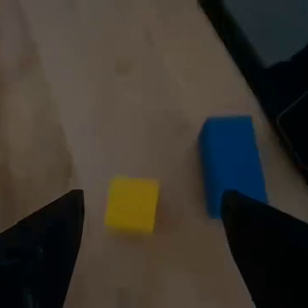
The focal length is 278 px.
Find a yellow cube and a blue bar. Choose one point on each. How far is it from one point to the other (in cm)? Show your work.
Yellow cube: at (132, 205), depth: about 16.2 cm
Blue bar: at (231, 162), depth: about 16.9 cm
Gap in the image plane: about 6.5 cm
Depth gap = 16.9 - 16.2 = 0.7 cm
Total distance = sqrt(gap in the image plane^2 + depth gap^2) = sqrt(6.5^2 + 0.7^2) = 6.5 cm
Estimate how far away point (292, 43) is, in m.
0.230
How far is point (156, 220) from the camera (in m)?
0.187
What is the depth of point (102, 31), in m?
0.245
